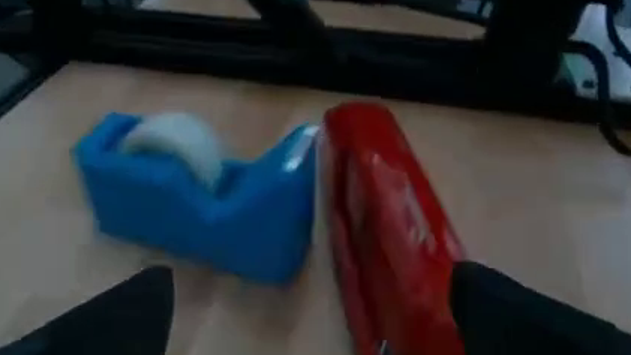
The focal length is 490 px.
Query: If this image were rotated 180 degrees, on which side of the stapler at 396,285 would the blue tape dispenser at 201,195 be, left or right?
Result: Right
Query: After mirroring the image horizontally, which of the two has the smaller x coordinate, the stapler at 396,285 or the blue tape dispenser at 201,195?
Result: The stapler
